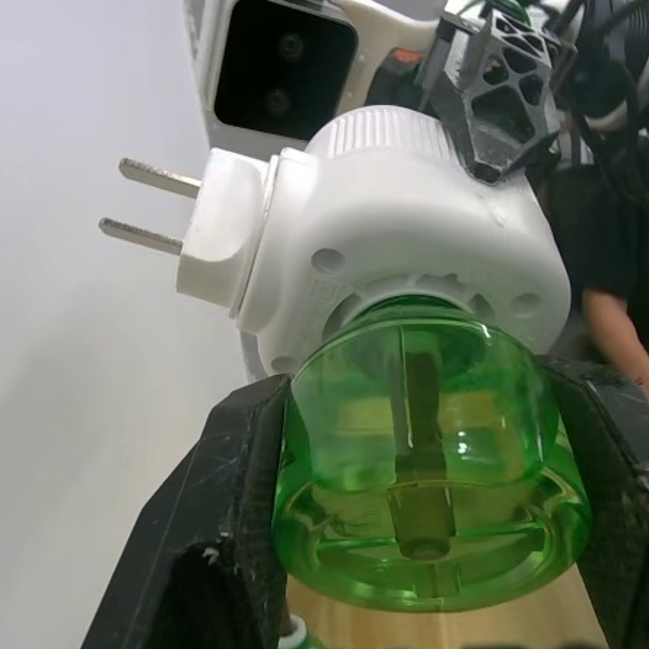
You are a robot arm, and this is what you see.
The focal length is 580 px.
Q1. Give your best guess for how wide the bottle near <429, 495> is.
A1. 4.1 centimetres.

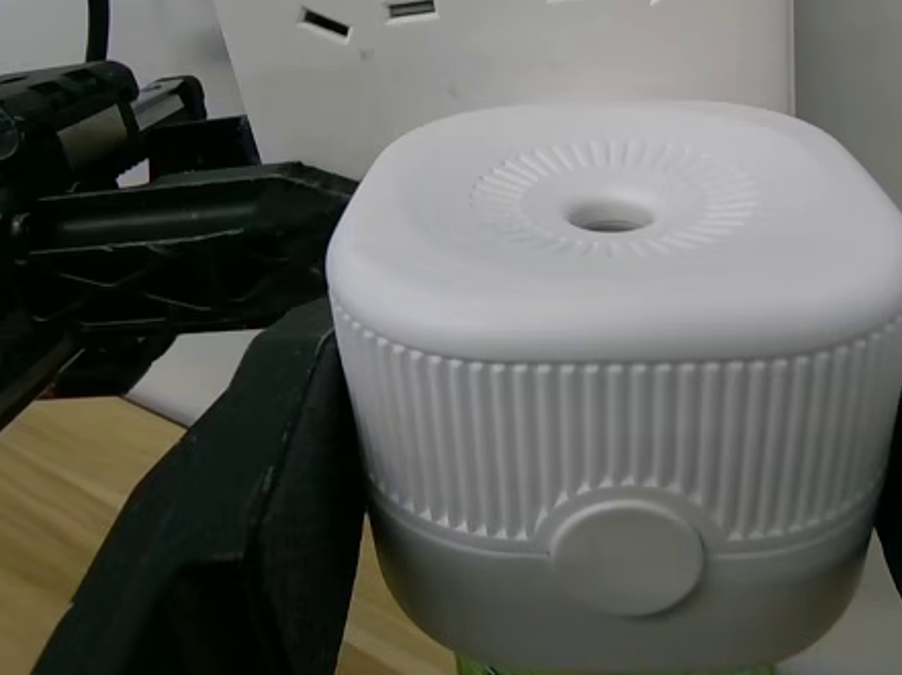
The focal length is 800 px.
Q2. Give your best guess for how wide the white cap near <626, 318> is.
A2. 4.9 centimetres.

